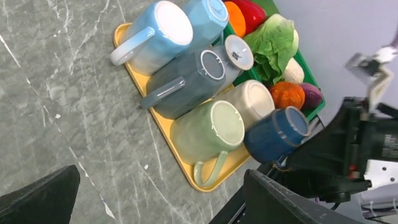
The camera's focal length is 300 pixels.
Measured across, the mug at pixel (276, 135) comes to 0.062 m.
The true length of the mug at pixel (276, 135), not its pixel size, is 0.096 m.
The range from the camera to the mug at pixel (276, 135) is 0.419 m.
